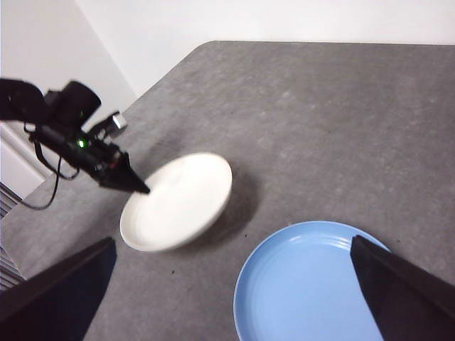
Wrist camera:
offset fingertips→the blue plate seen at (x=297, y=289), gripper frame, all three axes right 8 cm, then down 21 cm, then forward 21 cm
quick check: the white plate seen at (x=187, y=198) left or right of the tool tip left
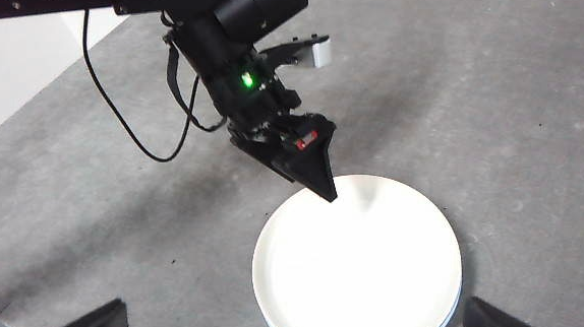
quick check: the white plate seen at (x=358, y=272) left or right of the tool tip right
